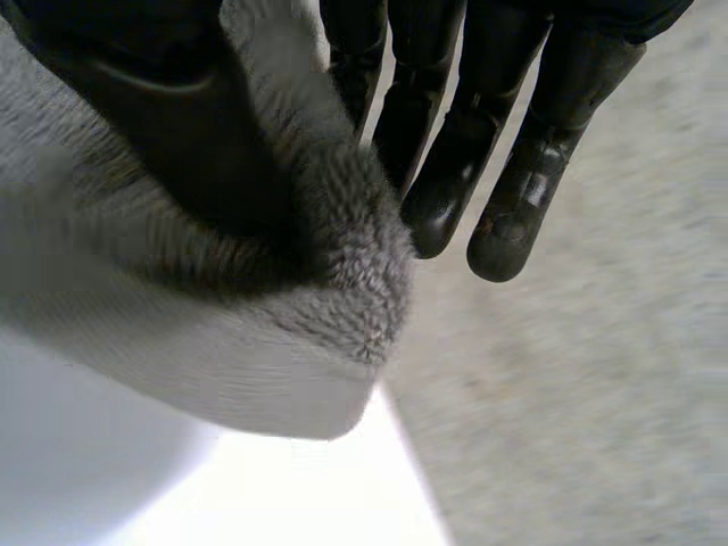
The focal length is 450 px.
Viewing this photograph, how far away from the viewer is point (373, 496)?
0.437m

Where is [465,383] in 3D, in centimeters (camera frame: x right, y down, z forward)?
(12.3, 13.3, 52.1)

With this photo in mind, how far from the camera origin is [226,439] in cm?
31.8

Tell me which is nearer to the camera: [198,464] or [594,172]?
[198,464]

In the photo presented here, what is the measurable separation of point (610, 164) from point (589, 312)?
15.4 cm

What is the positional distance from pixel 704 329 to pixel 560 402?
15.6 cm

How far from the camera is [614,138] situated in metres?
0.454

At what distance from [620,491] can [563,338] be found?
17.1 centimetres

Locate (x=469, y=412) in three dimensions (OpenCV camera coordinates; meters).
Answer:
(0.127, 0.167, 0.521)

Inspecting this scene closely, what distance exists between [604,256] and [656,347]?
0.344 ft

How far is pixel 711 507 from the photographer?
1.451 feet

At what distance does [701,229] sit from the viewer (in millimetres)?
432

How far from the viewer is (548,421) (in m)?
0.491

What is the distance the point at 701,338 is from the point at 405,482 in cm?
33.9

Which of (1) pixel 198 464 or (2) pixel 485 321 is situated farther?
(2) pixel 485 321

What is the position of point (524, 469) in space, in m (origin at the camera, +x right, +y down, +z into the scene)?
(0.186, 0.226, 0.502)

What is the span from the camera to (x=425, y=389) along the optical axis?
53.7cm

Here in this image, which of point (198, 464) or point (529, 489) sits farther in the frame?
point (529, 489)

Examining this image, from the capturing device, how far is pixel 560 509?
1.611 feet

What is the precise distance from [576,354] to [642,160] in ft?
0.686

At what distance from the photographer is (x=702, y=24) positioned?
16.68 inches
